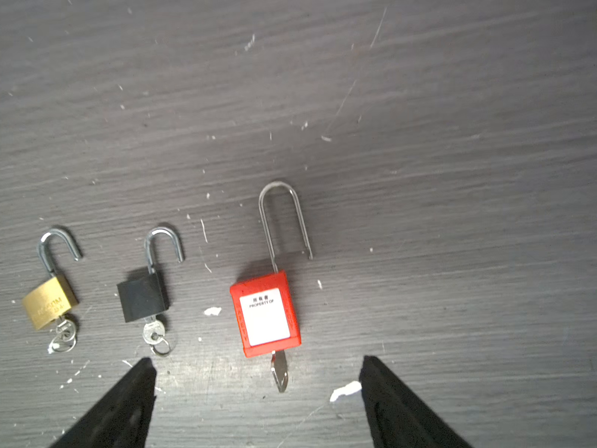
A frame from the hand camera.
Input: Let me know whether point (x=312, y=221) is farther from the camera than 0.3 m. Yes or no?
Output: no
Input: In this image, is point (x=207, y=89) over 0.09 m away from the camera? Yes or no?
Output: yes
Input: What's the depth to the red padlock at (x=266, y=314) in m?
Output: Maybe 0.162 m.
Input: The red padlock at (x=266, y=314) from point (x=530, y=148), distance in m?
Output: About 0.204 m apart.
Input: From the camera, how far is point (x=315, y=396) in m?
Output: 0.183 m from the camera.
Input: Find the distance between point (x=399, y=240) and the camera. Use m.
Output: Point (x=399, y=240) sits about 0.188 m away.
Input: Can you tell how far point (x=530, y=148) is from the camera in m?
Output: About 0.194 m.
